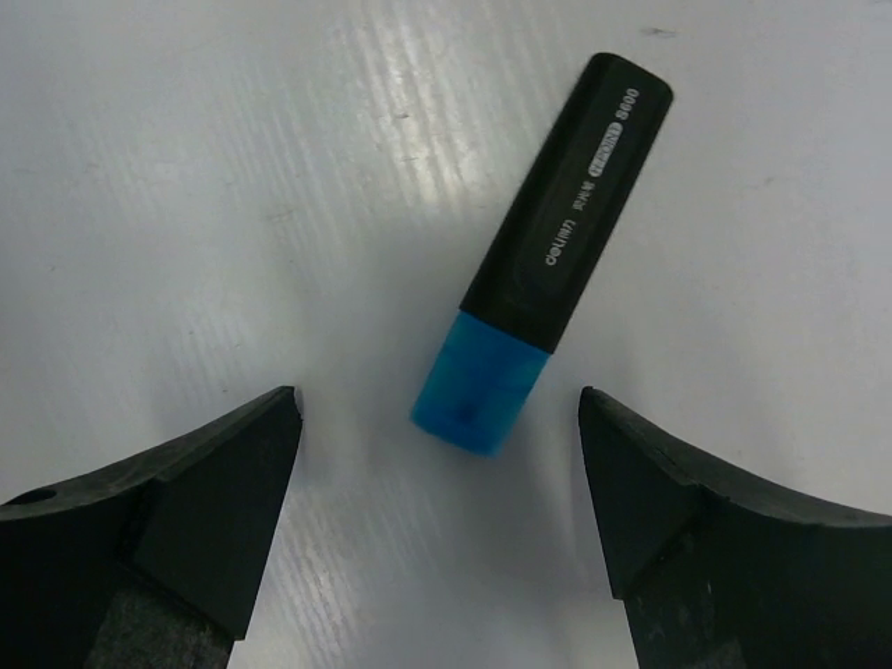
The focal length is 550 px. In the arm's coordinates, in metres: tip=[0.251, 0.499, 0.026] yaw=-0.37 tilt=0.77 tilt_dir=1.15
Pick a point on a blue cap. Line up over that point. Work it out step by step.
Blue cap: pixel (484, 372)
Where the gripper would land: (436, 400)
Gap right in the picture ≈ 0.011 m
Gap up in the picture ≈ 0.010 m
Picture right, in the arm's axes = (cos(yaw), sin(yaw)) = (cos(-0.37), sin(-0.37)) = (0.932, -0.362)
Picture up, in the arm's axes = (-sin(yaw), cos(yaw)) = (0.362, 0.932)
Move = gap right · picture right + gap up · picture up = 0.011 · (0.932, -0.362) + 0.010 · (0.362, 0.932) = (0.014, 0.005) m
Target = tip + move = (0.251, 0.499) + (0.014, 0.005) = (0.265, 0.504) m
Length of the move = √(0.014² + 0.005²) = 0.015 m
Lined up before the move (within 0.02 m)? 0.015 < 0.02, so yes
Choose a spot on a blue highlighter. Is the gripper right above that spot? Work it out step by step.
Blue highlighter: pixel (540, 261)
Where the gripper would land: (436, 400)
Gap right in the picture ≈ 0.025 m
Gap up in the picture ≈ 0.038 m
Picture right, in the arm's axes = (cos(yaw), sin(yaw)) = (cos(-0.37), sin(-0.37)) = (0.932, -0.362)
Picture up, in the arm's axes = (-sin(yaw), cos(yaw)) = (0.362, 0.932)
Move = gap right · picture right + gap up · picture up = 0.025 · (0.932, -0.362) + 0.038 · (0.362, 0.932) = (0.037, 0.026) m
Target = tip + move = (0.251, 0.499) + (0.037, 0.026) = (0.288, 0.525) m
Length of the move = √(0.037² + 0.026²) = 0.045 m
Lined up (within 0.02 m)? 0.045 ≥ 0.02, so no
